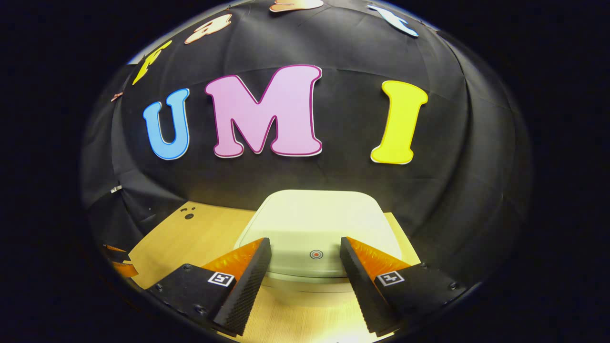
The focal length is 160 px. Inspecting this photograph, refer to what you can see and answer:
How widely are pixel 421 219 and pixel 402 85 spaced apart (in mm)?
653

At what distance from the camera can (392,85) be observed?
28.8 cm

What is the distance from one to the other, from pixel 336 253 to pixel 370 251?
0.047 metres

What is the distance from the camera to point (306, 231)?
0.179m

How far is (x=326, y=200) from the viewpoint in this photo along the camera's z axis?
25.6 cm

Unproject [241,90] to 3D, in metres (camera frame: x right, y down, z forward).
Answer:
(-0.174, -0.267, 0.328)

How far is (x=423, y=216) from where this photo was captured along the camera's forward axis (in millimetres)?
540

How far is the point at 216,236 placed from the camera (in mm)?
477

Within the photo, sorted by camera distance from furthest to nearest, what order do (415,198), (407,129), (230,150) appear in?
1. (415,198)
2. (230,150)
3. (407,129)

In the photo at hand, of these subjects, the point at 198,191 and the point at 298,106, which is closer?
the point at 298,106

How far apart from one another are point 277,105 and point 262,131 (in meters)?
0.092

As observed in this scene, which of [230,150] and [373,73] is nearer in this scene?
[373,73]

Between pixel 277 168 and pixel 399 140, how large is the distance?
38.8cm

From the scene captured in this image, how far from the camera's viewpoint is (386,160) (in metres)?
0.425

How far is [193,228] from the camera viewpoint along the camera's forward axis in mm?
490

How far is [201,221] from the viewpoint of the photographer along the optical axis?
21.48 inches

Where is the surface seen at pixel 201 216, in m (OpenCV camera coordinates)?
(-0.491, 0.209, 0.579)

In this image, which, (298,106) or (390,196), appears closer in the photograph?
(298,106)

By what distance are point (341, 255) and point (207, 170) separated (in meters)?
0.556

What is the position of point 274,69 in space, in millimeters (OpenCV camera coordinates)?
(-79, -315, 298)

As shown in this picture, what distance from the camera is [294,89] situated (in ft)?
1.076

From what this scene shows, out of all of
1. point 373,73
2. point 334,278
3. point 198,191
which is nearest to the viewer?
point 334,278

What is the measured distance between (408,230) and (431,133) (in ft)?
1.806
